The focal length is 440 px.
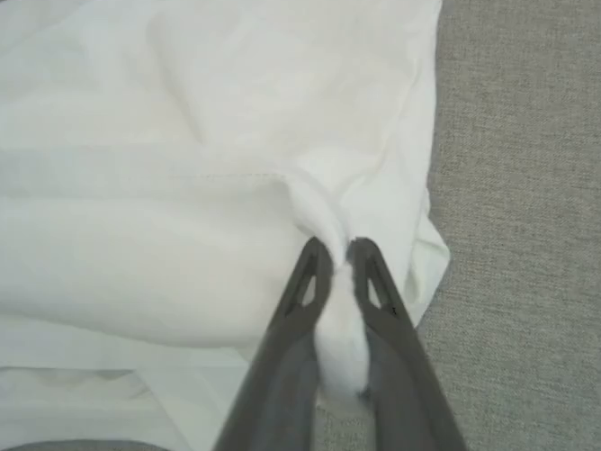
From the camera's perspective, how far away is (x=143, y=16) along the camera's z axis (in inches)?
7.55

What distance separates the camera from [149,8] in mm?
192

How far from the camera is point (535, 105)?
179 millimetres

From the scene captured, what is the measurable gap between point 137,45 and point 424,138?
0.418ft

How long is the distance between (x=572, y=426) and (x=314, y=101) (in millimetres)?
142

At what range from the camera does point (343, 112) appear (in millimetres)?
159

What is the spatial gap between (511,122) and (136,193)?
0.148 m

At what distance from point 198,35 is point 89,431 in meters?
0.160

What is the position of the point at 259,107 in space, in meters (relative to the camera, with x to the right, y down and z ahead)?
(-0.015, -0.044, 0.163)

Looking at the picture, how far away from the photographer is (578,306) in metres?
0.154

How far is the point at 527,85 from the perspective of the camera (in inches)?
7.19

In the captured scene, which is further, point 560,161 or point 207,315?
point 560,161

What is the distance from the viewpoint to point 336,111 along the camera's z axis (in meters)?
0.159

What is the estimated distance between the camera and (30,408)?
6.70 inches

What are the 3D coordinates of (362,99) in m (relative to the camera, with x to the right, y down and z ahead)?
(0.022, -0.046, 0.158)

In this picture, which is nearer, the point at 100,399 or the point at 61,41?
the point at 100,399

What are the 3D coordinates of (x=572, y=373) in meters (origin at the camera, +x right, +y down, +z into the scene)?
(0.093, 0.051, 0.148)

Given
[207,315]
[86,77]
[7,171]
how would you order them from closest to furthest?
[207,315], [7,171], [86,77]

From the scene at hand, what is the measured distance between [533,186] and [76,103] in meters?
0.190

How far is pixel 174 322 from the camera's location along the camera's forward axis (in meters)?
0.131

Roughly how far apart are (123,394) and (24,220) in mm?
70

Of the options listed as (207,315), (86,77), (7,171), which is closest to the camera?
(207,315)
